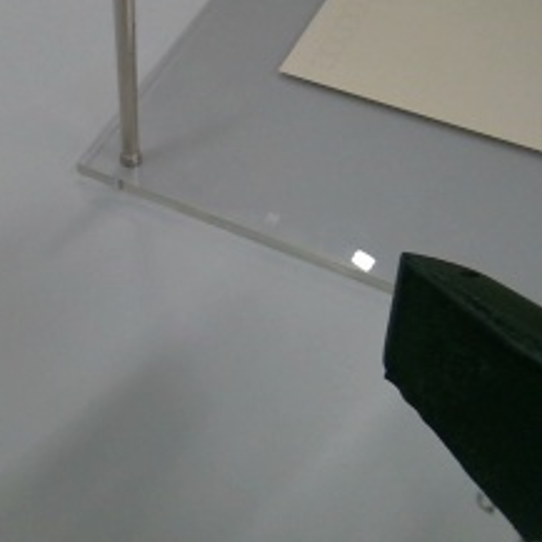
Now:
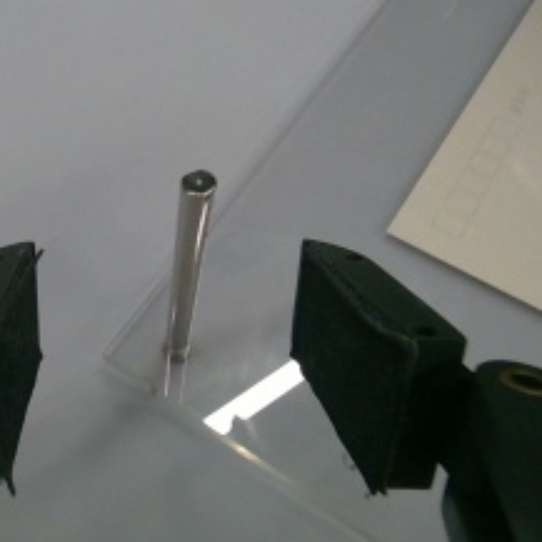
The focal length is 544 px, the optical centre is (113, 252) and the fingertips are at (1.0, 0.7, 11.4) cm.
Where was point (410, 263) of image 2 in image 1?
[298, 89]
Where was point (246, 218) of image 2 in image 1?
[175, 74]
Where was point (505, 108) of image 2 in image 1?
out of view
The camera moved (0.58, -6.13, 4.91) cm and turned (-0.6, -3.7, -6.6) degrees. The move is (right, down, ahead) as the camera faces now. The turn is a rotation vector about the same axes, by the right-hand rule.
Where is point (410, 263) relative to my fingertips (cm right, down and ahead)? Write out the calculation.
Match in image 1: (298, 89)
Lens distortion: small
With the camera's turn undone = (298, 89) rotated by (0.6, 3.7, 6.6) degrees = (357, 104)
Disparity in y = 104 - 263 = -159 px
Pixels from centre = 104 - 252 = -148 px
Depth = (focal length · move down - pixels from centre · move ahead) / disparity = (544 · (-6.13) - (-148) · 4.91) / (-159) = (-3334.72 - (-726.68)) / (-159) = -2608.04 / (-159) = 16.4 cm
Right of the camera = (x - centre x) · depth / focal length = (410 - 113) · 16.4 / 544 = 9.0 cm
Down from the camera = (y - centre y) · depth / focal length = (263 - 252) · 16.4 / 544 = 0.3 cm
From the fingertips = (right, down, depth) - fingertips = (9.0, 0.3, 16.4) - (1.0, 0.7, 11.4) = (8.0, -0.4, 5.0) cm
Is that point where the fingertips would close? no
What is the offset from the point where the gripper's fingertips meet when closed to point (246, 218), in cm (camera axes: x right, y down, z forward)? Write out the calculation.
Match in image 1: (175, 74)
Lens distortion: small
With the camera's turn undone = (175, 74) rotated by (0.6, 3.7, 6.6) degrees = (232, 76)
Disparity in y = 76 - 218 = -142 px
Pixels from centre = 76 - 252 = -176 px
Depth = (focal length · move down - pixels from centre · move ahead) / disparity = (544 · (-6.13) - (-176) · 4.91) / (-142) = (-3334.72 - (-864.16)) / (-142) = -2470.56 / (-142) = 17.4 cm
Right of the camera = (x - centre x) · depth / focal length = (246 - 113) · 17.4 / 544 = 4.3 cm
Down from the camera = (y - centre y) · depth / focal length = (218 - 252) · 17.4 / 544 = -1.1 cm
From the fingertips = (right, down, depth) - fingertips = (4.3, -1.1, 17.4) - (1.0, 0.7, 11.4) = (3.3, -1.8, 6.0) cm
Is that point where the fingertips would close? no
